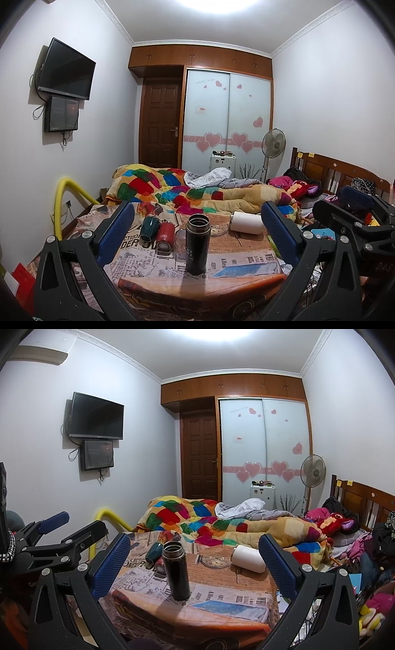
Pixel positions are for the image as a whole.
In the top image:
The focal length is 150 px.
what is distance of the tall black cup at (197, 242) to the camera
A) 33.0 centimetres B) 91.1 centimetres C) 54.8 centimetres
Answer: A
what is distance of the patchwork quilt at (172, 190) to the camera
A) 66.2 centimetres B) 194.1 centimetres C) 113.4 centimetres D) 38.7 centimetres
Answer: C
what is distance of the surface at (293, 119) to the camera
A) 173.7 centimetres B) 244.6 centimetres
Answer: A
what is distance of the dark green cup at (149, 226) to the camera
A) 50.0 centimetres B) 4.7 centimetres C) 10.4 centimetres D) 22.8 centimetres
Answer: A
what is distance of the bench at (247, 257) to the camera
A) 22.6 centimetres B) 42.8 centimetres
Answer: B
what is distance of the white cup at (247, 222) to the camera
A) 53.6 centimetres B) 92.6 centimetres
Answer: A
